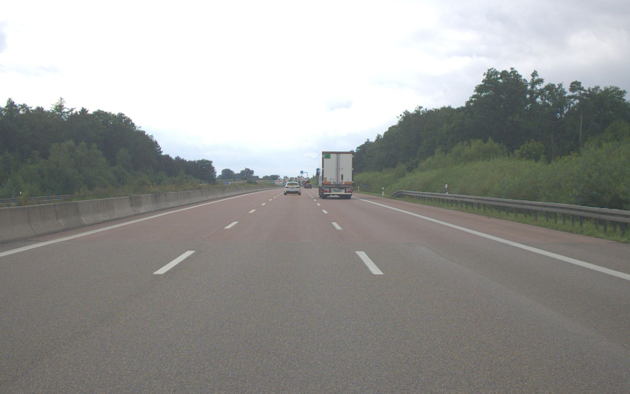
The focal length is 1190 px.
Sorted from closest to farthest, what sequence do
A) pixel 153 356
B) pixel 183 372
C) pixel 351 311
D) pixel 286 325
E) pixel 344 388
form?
1. pixel 344 388
2. pixel 183 372
3. pixel 153 356
4. pixel 286 325
5. pixel 351 311

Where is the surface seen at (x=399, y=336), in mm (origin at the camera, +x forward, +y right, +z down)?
(11700, 839, 1367)

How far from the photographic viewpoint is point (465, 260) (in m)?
22.6

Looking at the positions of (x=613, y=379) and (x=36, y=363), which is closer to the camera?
(x=613, y=379)

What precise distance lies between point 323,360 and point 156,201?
147 feet

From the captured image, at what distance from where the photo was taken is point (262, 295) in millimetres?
15647

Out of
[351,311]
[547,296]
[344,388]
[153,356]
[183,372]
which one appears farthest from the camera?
[547,296]

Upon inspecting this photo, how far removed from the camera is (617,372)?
31.4 ft

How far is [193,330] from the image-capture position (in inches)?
475

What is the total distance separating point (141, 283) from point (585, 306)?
21.2 ft

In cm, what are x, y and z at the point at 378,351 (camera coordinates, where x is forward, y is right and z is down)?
(1060, 57, 137)

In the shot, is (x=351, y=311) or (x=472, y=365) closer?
(x=472, y=365)

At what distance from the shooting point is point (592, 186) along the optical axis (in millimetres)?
47061

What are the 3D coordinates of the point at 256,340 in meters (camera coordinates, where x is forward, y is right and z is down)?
(11.39, -0.56, 1.37)

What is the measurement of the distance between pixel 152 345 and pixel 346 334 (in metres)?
1.99

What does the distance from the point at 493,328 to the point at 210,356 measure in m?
3.36

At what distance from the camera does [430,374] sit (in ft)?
31.1

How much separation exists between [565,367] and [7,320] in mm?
6124

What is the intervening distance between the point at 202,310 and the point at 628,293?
5980 mm

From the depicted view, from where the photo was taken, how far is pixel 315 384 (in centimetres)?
900

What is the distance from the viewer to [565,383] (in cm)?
907

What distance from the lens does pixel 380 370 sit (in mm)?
9599
